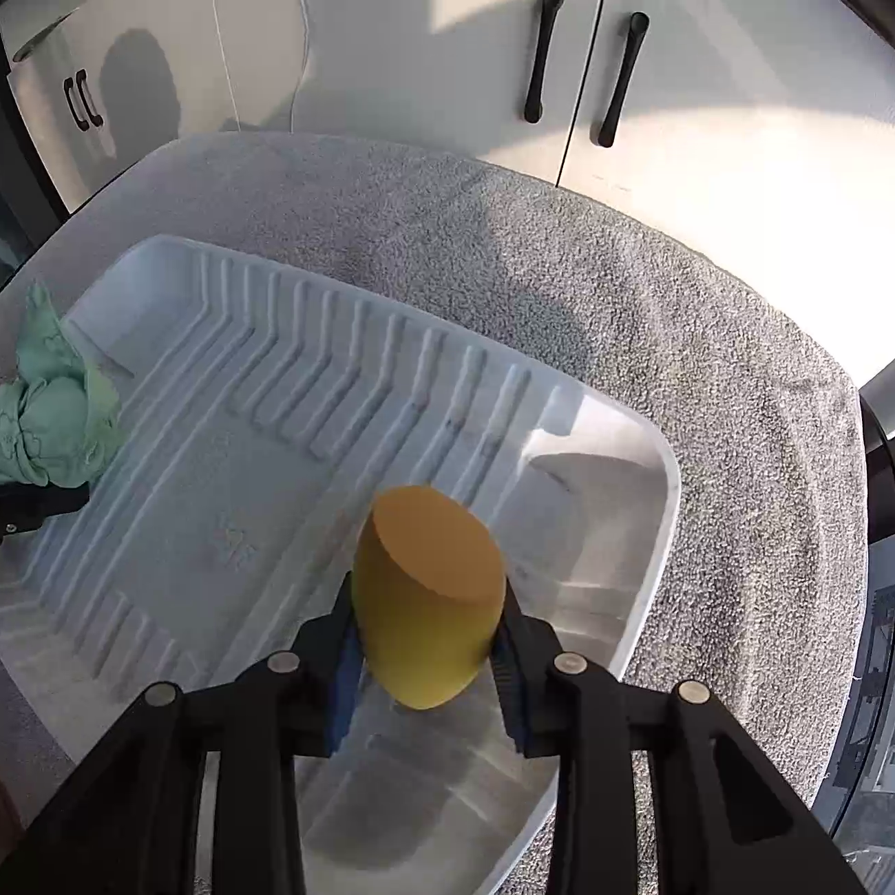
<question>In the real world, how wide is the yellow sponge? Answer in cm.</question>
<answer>4 cm</answer>
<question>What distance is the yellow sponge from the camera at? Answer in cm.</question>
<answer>8 cm</answer>
